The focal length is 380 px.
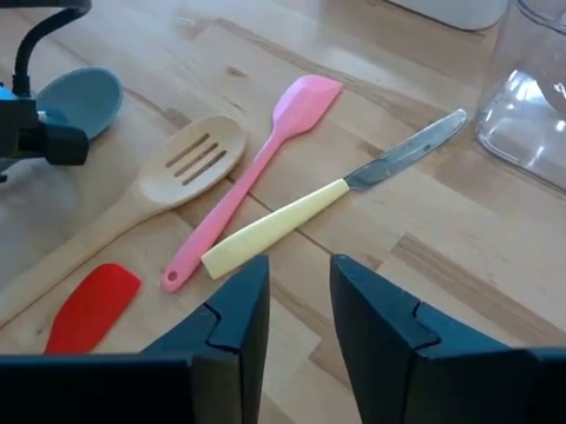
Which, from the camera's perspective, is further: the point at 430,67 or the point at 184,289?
the point at 430,67

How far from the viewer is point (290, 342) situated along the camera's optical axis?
0.740ft

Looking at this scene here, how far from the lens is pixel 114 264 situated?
26.0cm

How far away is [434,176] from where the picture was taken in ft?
0.867

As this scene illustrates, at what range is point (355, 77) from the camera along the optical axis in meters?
0.316

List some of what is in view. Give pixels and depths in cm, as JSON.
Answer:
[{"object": "wooden slotted spoon", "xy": [119, 218], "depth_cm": 27.8}]

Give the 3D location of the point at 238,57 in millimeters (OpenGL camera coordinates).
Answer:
(-40, 140, -344)

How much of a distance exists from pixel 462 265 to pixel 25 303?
0.289m

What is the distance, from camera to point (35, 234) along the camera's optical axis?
282mm

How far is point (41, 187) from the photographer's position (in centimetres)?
30.3

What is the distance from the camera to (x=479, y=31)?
12.67 inches

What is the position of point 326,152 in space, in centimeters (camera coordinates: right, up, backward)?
(3.1, 4.4, -28.4)

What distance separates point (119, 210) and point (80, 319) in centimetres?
8.0

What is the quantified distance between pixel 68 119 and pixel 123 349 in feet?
0.652

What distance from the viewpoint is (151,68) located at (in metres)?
0.352

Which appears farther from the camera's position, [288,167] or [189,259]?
[288,167]

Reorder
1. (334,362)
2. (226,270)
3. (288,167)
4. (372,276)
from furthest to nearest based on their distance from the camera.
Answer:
(288,167) > (226,270) > (334,362) > (372,276)

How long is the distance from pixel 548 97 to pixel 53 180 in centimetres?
34.7
